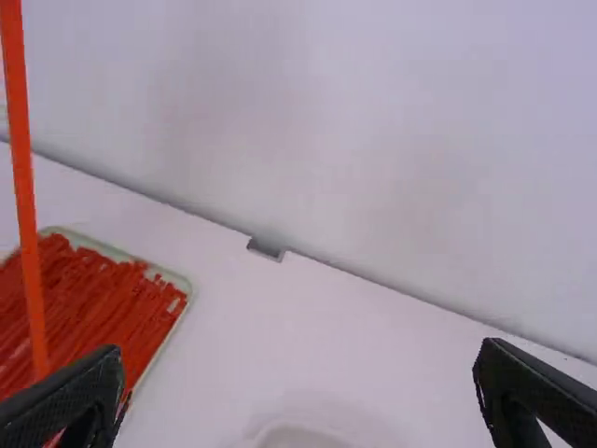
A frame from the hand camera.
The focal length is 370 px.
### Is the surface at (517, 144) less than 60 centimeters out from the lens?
Yep

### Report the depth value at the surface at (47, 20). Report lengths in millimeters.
Its depth is about 501 millimeters.

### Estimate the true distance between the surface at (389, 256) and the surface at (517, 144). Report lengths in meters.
Approximately 0.252 meters.

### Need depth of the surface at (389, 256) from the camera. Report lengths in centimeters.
Looks like 59.8 centimeters.

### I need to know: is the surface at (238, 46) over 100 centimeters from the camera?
Nope

